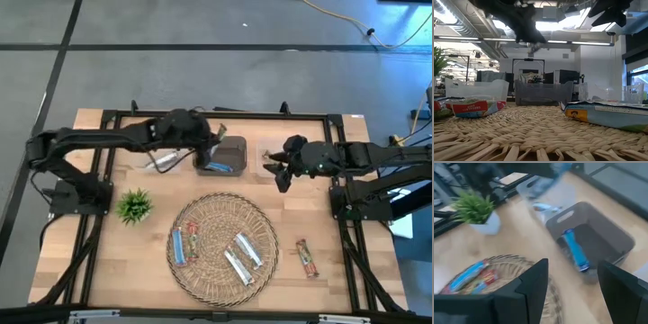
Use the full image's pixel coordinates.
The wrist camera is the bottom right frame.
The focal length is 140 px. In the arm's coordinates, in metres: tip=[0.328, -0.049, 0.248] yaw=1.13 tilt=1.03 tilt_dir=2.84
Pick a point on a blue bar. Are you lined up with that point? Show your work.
Blue bar: at (575, 250)
Spot straight below the gripper: (591, 323)
Offset right in the picture ≈ -0.020 m
Offset up in the picture ≈ 0.172 m
Picture right, in the arm's axes = (cos(yaw), sin(yaw)) = (cos(1.13), sin(1.13)) = (0.427, 0.904)
Picture up, in the arm's axes = (-sin(yaw), cos(yaw)) = (-0.904, 0.427)
Move = offset right × picture right + offset up × picture up = -0.020 × (0.427, 0.904) + 0.172 × (-0.904, 0.427) = (-0.164, 0.055) m
Target = tip + move = (0.328, -0.049) + (-0.164, 0.055) = (0.164, 0.006) m
Distance to move = √((-0.164)² + 0.055²) = 0.173 m
Lined up (within 0.02 m)? 0.173 ≥ 0.02, so no
